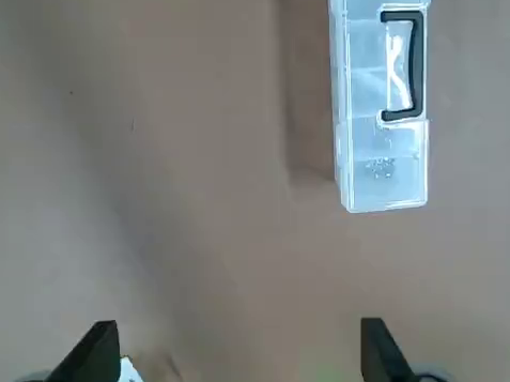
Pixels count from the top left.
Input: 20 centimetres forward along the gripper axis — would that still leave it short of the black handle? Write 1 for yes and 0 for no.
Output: 1
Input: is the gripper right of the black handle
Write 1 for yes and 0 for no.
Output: 0
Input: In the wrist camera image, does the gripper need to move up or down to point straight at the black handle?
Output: up
